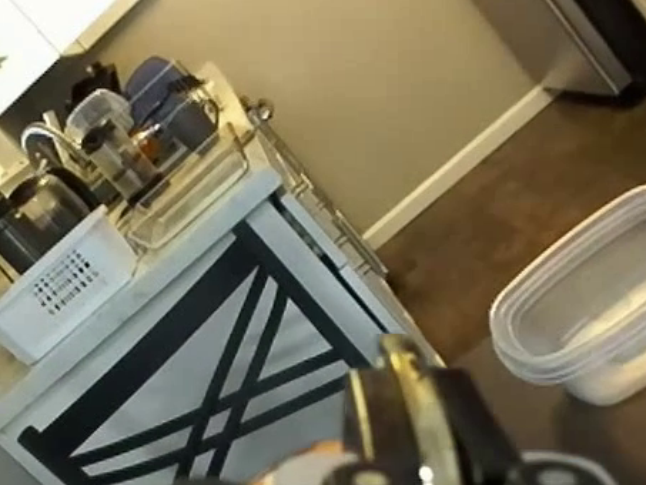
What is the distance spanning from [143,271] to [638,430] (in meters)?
1.072

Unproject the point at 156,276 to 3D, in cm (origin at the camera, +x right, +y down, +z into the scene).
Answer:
(-26.4, 5.3, 163.4)

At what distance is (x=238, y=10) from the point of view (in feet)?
14.139

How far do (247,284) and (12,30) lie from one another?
2523 mm

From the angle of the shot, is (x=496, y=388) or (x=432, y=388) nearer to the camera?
(x=432, y=388)

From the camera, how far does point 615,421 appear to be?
2.396ft

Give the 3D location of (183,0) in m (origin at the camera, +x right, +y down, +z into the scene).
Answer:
(-0.566, -0.961, 4.267)

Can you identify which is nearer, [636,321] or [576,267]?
[636,321]

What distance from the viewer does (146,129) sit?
9.401ft

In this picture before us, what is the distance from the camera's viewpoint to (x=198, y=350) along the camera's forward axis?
166.7 cm

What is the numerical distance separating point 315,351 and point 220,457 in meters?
0.236

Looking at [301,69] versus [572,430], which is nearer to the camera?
[572,430]

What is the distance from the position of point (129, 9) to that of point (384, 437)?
4.264 m

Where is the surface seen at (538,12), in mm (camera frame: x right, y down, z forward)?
(772, -829, 4008)

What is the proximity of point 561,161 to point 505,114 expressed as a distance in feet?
2.256

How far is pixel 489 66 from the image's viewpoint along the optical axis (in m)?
4.514

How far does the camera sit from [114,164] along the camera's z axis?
8.755 feet

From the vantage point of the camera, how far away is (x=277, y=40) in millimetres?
4355

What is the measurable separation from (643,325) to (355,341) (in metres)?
1.023

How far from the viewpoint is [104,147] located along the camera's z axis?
2702 millimetres

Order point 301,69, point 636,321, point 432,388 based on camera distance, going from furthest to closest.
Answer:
1. point 301,69
2. point 636,321
3. point 432,388

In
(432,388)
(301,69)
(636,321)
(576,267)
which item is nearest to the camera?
(432,388)

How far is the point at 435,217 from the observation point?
445.4cm
